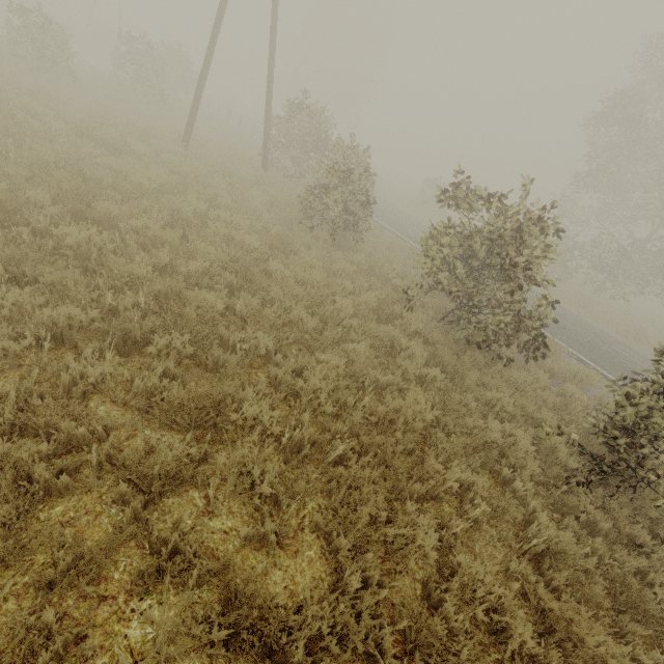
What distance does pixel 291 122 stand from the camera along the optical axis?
48.7 ft

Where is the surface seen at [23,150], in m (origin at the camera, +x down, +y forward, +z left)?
(-3.93, 7.20, 6.69)

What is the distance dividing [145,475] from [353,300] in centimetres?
535

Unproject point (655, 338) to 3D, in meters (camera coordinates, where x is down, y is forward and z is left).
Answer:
(0.35, 17.06, -16.61)

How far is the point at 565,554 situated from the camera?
383 cm

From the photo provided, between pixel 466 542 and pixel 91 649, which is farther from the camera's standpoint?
pixel 466 542

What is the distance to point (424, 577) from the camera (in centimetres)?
331

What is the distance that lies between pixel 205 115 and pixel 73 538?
2918 cm

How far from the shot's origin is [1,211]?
16.2ft

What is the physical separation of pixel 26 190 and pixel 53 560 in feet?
20.6

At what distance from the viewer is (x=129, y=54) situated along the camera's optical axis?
1820cm

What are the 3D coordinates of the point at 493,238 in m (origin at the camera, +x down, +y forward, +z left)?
(-1.66, 5.87, -2.85)

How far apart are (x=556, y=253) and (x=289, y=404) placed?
6041mm

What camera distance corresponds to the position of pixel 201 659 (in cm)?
218

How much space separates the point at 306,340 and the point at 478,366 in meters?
3.75

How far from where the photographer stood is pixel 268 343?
4.77 m

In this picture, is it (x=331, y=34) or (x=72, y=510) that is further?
(x=331, y=34)

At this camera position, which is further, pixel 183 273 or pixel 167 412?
pixel 183 273

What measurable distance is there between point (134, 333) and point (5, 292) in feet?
5.59

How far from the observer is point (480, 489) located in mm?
4160

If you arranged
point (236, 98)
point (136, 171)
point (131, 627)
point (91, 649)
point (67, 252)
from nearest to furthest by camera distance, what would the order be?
point (91, 649) < point (131, 627) < point (67, 252) < point (136, 171) < point (236, 98)

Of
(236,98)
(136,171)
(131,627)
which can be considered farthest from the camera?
(236,98)

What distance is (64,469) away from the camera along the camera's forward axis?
2.77 m
